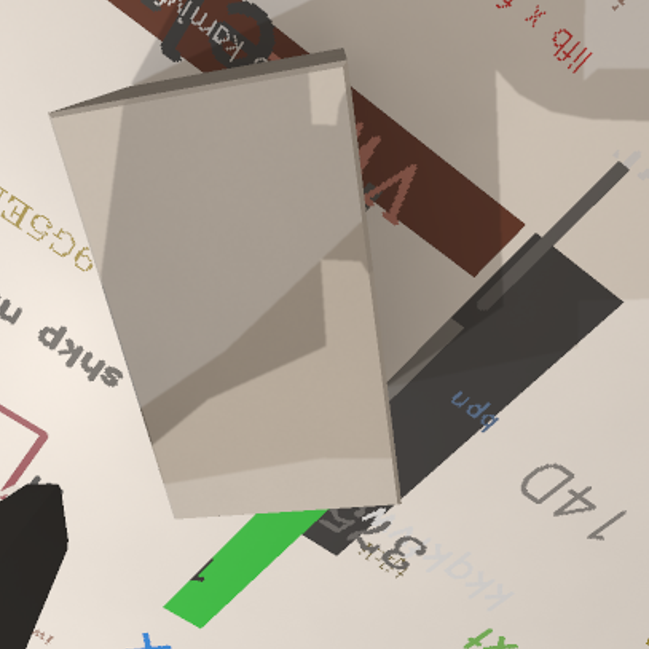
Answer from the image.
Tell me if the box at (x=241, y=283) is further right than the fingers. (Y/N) N.
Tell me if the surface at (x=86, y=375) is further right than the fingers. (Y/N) N.
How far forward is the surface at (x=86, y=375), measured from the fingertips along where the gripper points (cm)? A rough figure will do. Ignoring sideways offset, the surface at (x=86, y=375) is ahead of the fingertips along the gripper's pointing direction by 5 centimetres.
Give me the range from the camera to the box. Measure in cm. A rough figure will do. The z-distance from the camera to the box is 10 centimetres.
